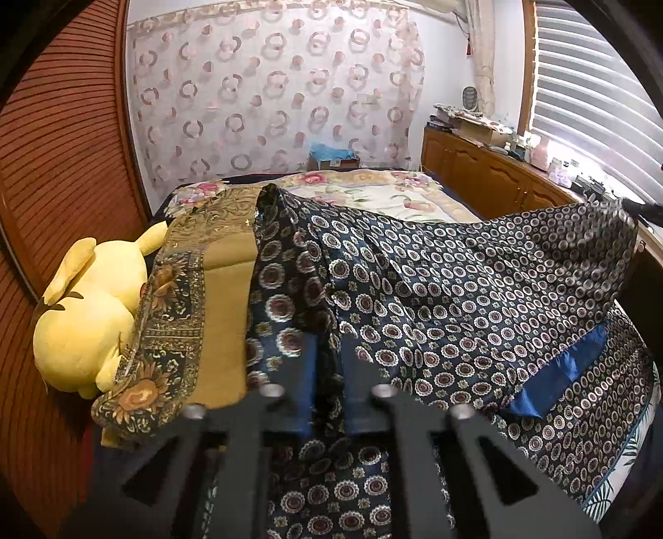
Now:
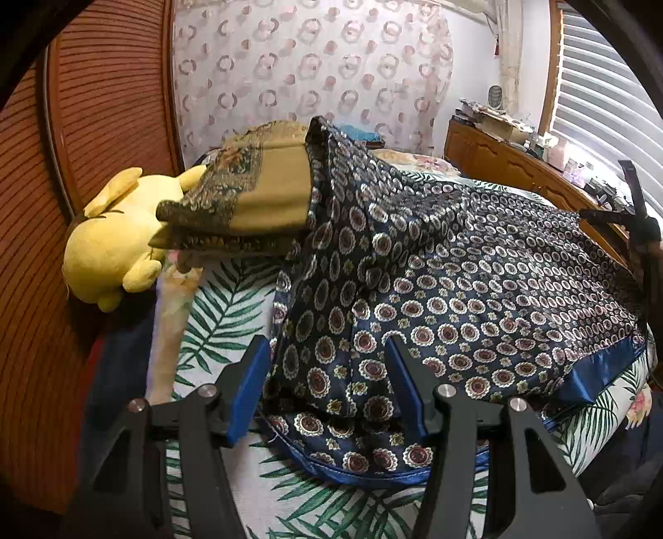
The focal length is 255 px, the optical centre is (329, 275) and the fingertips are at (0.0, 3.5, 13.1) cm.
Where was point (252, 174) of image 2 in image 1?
[194, 321]
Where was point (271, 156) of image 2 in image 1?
[214, 282]
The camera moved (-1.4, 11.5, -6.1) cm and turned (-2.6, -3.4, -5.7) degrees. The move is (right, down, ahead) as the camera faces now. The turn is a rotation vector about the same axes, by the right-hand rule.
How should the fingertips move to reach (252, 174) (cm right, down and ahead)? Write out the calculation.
Same point in image 1: (194, 321)
Lens distortion: too large to triangulate
Depth ≈ 22.0 cm
Right of the camera ≈ -7.3 cm
Down from the camera ≈ -9.5 cm
From the fingertips = (right, down, depth) - fingertips = (-7.3, -9.5, 22.0) - (0.0, 3.5, 13.1) = (-7.3, -13.0, 8.9) cm
Between the fingers? no
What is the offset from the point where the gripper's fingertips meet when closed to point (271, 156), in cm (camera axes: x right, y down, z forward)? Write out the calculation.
Same point in image 1: (214, 282)
Lens distortion: too large to triangulate
Depth ≈ 24.1 cm
Right of the camera ≈ -6.0 cm
Down from the camera ≈ -12.4 cm
From the fingertips = (right, down, depth) - fingertips = (-6.0, -12.4, 24.1) - (0.0, 3.5, 13.1) = (-6.0, -15.9, 11.0) cm
Between the fingers? no
